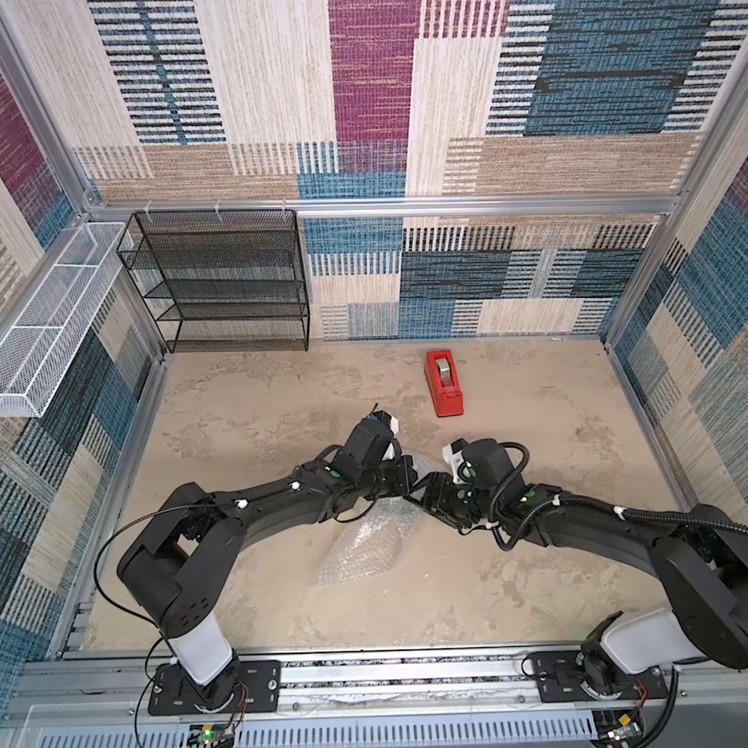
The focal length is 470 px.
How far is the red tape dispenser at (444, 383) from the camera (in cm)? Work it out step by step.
Opposite edges: (435, 349), (453, 417)
Physical size ≈ 16.2 cm
Size in pixels = √((453 − 435)² + (417 − 349)²) = 70 px
Distance = focal length × physical size ÷ size in pixels = 470 × 16.2 ÷ 70 = 108.8 cm
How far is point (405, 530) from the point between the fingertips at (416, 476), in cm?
10.1
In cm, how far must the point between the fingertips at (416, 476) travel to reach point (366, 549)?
16.5
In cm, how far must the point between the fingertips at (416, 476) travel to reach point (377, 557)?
16.6
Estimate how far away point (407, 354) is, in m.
1.206
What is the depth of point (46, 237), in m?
0.850
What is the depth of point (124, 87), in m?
0.793
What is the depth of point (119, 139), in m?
0.855
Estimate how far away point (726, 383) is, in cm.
87.1
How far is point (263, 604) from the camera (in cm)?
83.6
